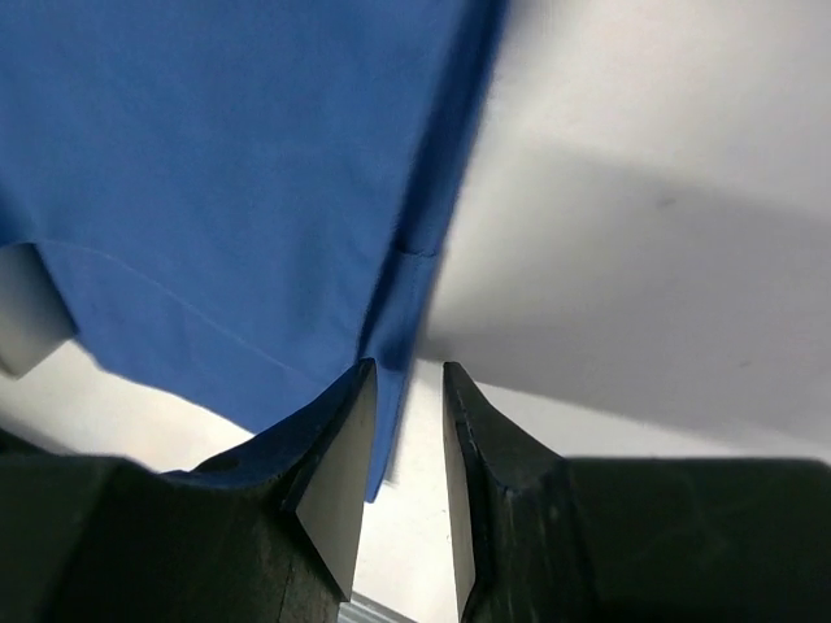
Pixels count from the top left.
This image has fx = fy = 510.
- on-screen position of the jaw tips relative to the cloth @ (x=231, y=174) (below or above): below
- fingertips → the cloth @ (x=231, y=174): 2.8 inches
